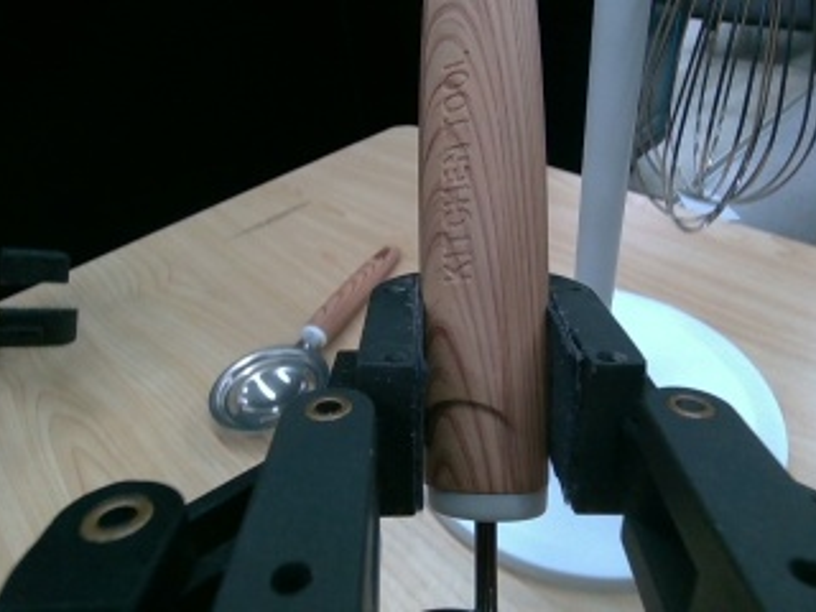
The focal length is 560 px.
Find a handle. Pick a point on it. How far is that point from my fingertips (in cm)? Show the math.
Where the fingertips would meet: pixel (488, 338), depth ≈ 11.2 cm
Handle: pixel (480, 90), depth ≈ 9.5 cm
Ahead = object depth − fingertip depth = 9.5 − 11.2 = -1.7 cm
Right of the fingertips ≈ -0.3 cm
Down from the fingertips ≈ -4.3 cm
Distance = √(ahead² + right² + down²) = √((-1.7)² + (-0.3)² + (-4.3)²) = 4.6 cm
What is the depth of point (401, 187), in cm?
56.0
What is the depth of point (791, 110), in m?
2.312
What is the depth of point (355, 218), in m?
0.520
